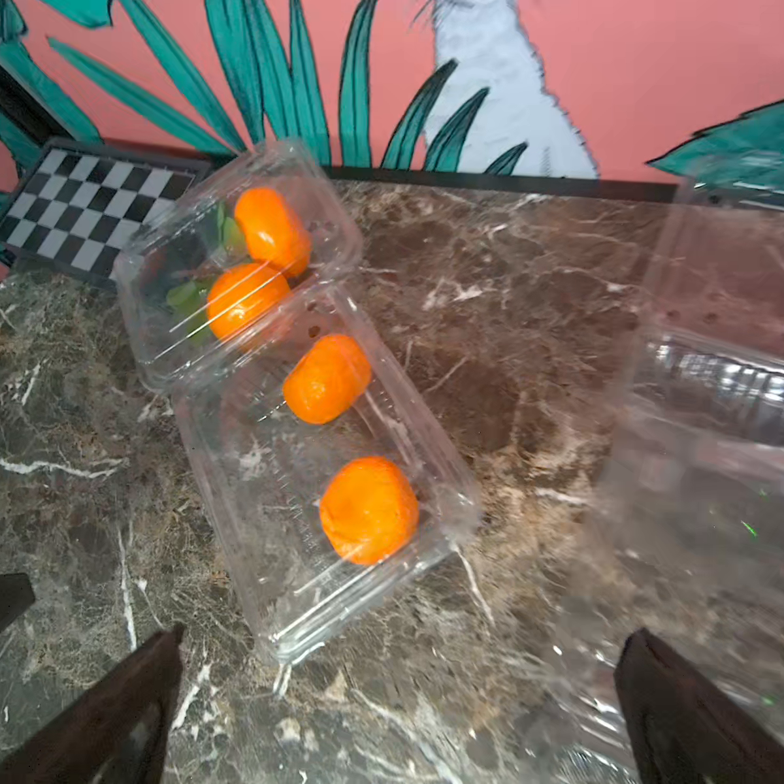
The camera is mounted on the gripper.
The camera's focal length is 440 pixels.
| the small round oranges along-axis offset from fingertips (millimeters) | 128 |
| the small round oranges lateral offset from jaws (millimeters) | left by 17 |
